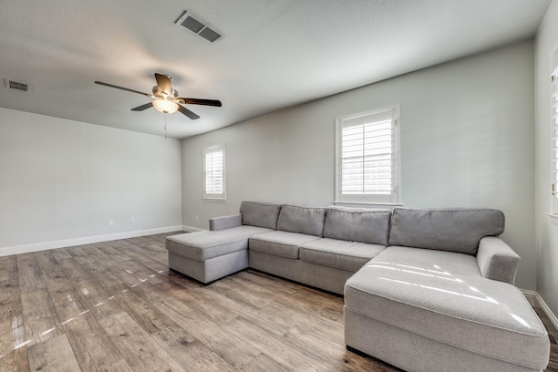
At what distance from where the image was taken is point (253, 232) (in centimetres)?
328

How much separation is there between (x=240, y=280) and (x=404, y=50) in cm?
312

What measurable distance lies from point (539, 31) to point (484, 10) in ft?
2.32

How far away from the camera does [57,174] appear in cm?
438

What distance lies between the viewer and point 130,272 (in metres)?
3.05

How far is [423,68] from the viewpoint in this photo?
2.59 metres

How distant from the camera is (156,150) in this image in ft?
18.8

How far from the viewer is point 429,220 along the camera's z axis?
2.25 meters

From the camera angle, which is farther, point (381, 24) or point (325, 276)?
point (325, 276)

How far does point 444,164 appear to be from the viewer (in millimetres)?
2471

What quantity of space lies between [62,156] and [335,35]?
17.5 ft

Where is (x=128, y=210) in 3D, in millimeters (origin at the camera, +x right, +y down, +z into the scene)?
(-3471, 563, 5238)

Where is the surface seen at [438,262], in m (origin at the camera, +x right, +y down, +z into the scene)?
(1.34, 0.64, 1.84)

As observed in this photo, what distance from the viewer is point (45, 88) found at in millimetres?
3126

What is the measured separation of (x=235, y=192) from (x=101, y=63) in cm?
290

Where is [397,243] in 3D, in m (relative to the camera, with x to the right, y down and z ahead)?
(1.28, 0.62, 2.36)

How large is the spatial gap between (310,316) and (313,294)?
42 centimetres

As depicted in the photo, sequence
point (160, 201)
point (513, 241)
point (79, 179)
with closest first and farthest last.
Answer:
point (513, 241) → point (79, 179) → point (160, 201)

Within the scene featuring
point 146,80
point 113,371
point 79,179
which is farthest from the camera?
point 79,179

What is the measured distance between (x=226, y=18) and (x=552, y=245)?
3.19 m

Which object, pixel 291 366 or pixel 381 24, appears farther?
pixel 381 24

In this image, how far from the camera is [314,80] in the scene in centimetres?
290

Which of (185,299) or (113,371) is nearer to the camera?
(113,371)
